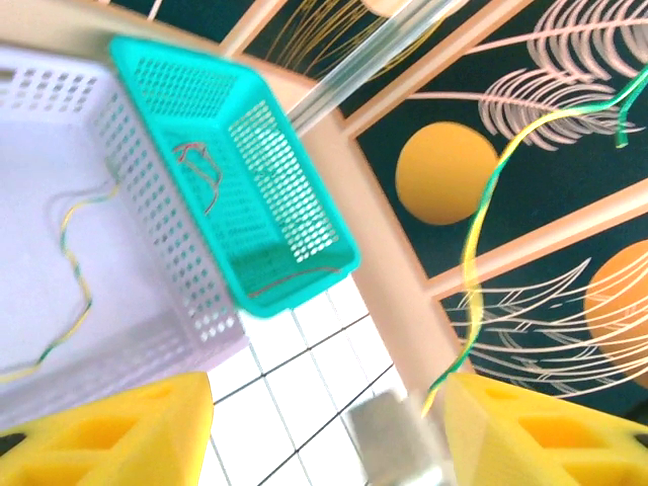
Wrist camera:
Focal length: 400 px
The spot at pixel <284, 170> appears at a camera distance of 62.9 centimetres.
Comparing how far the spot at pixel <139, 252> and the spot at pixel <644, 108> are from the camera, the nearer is the spot at pixel <139, 252>.
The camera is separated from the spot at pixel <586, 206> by 59.1 centimetres.
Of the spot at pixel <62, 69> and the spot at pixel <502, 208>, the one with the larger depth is the spot at pixel <502, 208>.
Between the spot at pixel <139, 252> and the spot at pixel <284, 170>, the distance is 26.4 centimetres.
